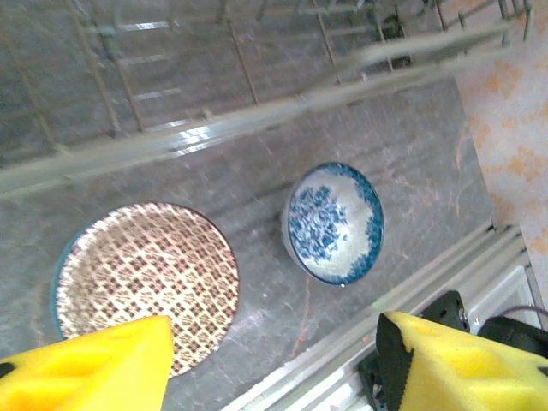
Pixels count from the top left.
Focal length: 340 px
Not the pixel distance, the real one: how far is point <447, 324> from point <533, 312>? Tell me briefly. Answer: The straight-line distance between point <447, 324> and point <533, 312> is 0.24 meters.
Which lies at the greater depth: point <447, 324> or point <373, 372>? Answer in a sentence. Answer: Between point <447, 324> and point <373, 372>, the more distant from the lens is point <447, 324>.
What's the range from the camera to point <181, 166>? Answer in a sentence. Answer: In this image, the depth of point <181, 166> is roughly 0.31 meters.
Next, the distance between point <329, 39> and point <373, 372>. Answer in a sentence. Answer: Taking depth into account, point <329, 39> and point <373, 372> are 0.40 meters apart.
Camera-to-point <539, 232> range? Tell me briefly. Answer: The scene depth at point <539, 232> is 0.56 meters.
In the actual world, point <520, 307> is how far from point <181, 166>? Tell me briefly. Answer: The 3D distance between point <520, 307> and point <181, 166> comes to 0.59 meters.
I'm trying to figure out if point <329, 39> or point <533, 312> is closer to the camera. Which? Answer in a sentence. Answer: Between point <329, 39> and point <533, 312>, the one that comes first in depth is point <329, 39>.
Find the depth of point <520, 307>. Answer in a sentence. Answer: From the look of it, point <520, 307> is 0.55 meters from the camera.
